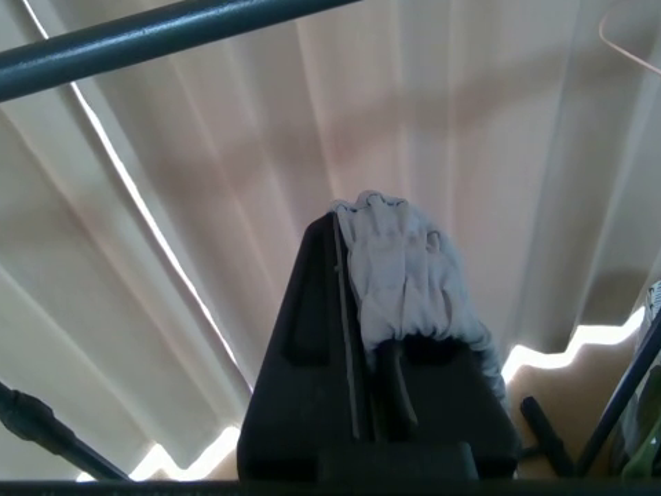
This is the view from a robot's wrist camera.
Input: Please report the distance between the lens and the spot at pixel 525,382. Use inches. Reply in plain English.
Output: Close to 44.6 inches.
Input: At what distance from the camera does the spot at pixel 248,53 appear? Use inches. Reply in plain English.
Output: Approximately 19.7 inches.
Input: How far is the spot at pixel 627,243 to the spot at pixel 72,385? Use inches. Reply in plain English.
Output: Around 45.4 inches.
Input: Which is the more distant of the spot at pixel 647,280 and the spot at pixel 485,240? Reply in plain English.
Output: The spot at pixel 647,280 is more distant.
